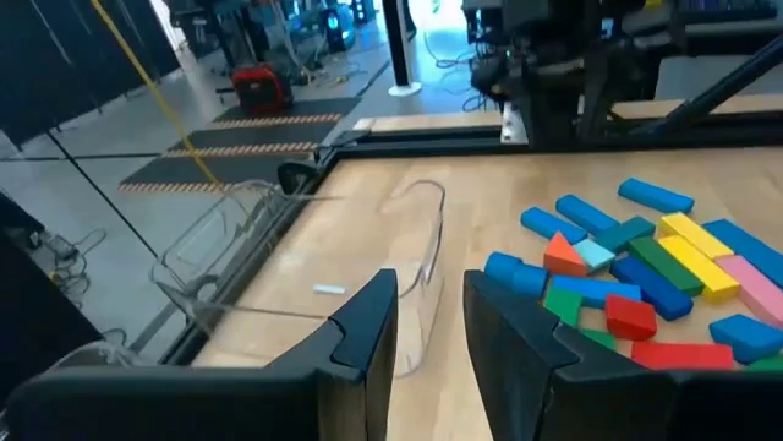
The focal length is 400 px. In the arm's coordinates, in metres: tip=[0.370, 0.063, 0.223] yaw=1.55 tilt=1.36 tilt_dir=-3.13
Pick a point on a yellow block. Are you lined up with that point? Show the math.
Yellow block: at (722, 287)
Going straight down, the gripper lands: below the image
Error right in the image ≈ 0.241 m
Error up in the image ≈ 0.174 m
Image right, in the arm's axes = (cos(yaw), sin(yaw)) = (cos(1.55), sin(1.55)) = (0.021, 1.000)
Image up, in the arm's axes = (-sin(yaw), cos(yaw)) = (-1.000, 0.021)
Move = error right × image right + error up × image up = 0.241 × (0.021, 1.000) + 0.174 × (-1.000, 0.021) = (-0.169, 0.245) m
Goal = tip + move = (0.370, 0.063) + (-0.169, 0.245) = (0.201, 0.308) m
Distance to move = √((-0.169)² + 0.245²) = 0.298 m
Lined up (within 0.02 m)? 0.298 ≥ 0.02, so no
